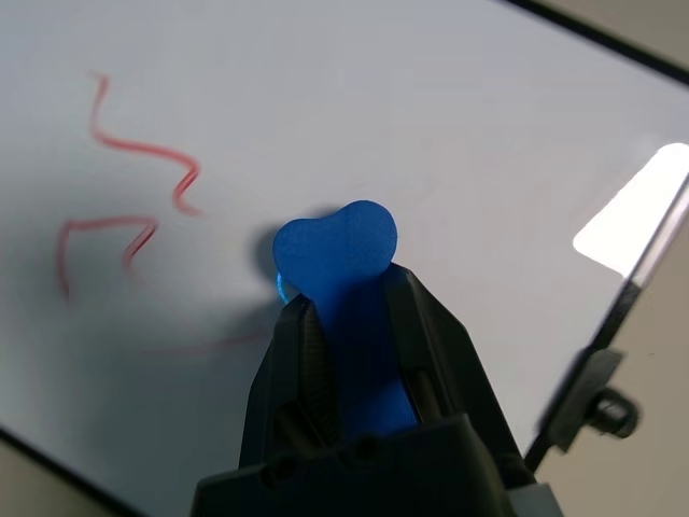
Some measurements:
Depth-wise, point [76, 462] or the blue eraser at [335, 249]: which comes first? The blue eraser at [335, 249]
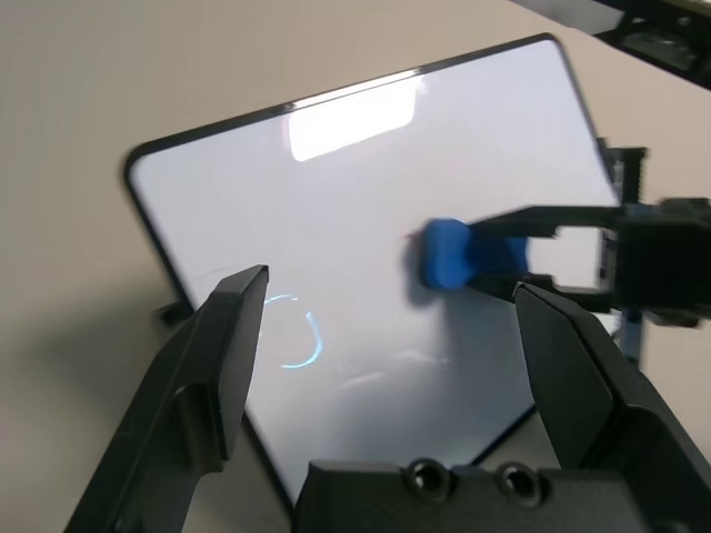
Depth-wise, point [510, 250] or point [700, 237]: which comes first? Point [700, 237]
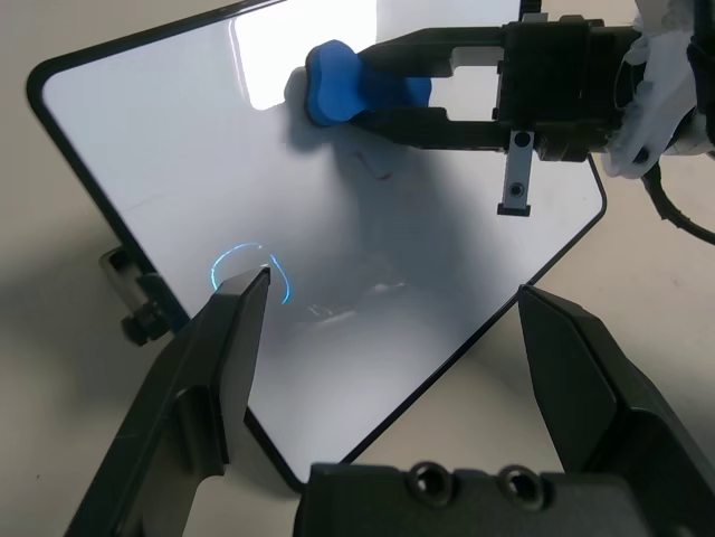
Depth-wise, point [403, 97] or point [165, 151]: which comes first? Point [165, 151]
